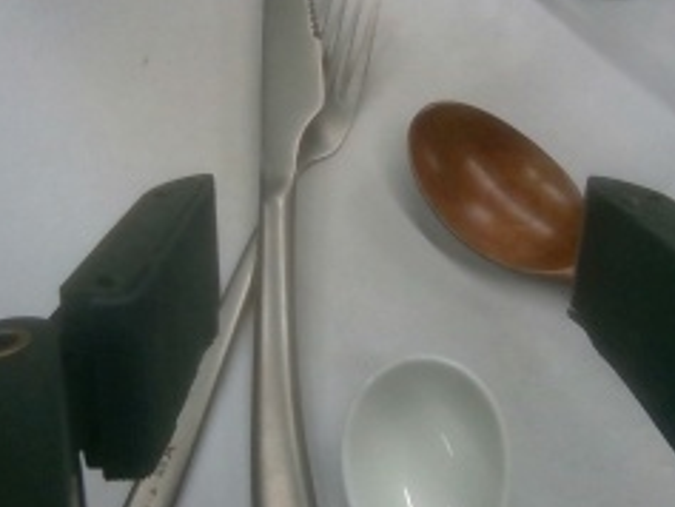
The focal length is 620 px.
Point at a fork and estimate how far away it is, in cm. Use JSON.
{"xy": [348, 18], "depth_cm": 23.4}
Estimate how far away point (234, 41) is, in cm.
23.0
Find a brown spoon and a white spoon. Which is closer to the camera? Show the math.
Brown spoon: pixel (499, 192), depth ≈ 18.4 cm
White spoon: pixel (422, 445), depth ≈ 16.0 cm
Compare the depths: 16.0 < 18.4
Closer: white spoon
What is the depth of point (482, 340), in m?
0.184
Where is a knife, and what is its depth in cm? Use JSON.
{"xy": [294, 75], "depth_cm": 20.4}
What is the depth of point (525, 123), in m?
0.216
